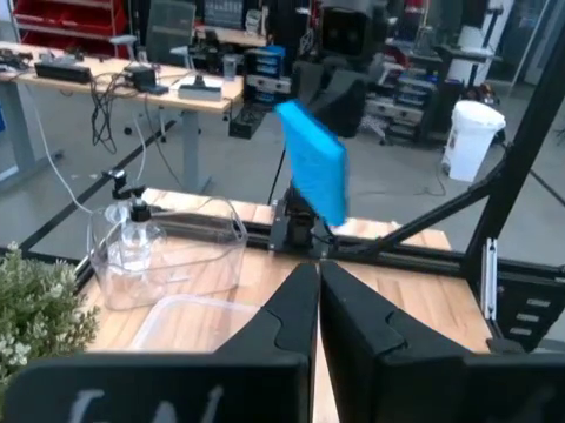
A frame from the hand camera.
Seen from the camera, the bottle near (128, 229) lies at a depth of sixty centimetres.
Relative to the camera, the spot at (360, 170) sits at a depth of three hundred twenty-eight centimetres.
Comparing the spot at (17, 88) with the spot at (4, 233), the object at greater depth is the spot at (17, 88).
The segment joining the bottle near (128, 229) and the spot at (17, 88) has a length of two hundred forty-eight centimetres.
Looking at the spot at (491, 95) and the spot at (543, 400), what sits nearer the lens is the spot at (543, 400).
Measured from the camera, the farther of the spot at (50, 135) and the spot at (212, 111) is the spot at (50, 135).
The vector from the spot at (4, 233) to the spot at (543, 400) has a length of two hundred fifty-eight centimetres.
